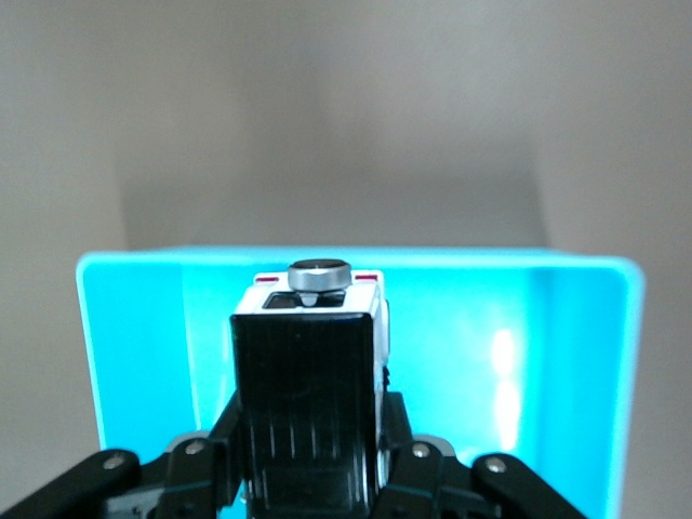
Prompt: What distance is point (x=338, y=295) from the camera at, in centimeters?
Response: Close to 13.1 cm.

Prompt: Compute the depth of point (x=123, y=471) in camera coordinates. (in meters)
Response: Approximately 0.105 m.

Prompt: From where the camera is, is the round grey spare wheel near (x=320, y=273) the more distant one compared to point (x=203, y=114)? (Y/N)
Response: N

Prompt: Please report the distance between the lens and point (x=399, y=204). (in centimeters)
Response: Around 26.7 cm.

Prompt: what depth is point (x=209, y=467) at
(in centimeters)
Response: The depth is 10.8 cm.

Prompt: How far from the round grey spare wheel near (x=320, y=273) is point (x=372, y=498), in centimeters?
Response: They're about 6.7 cm apart.

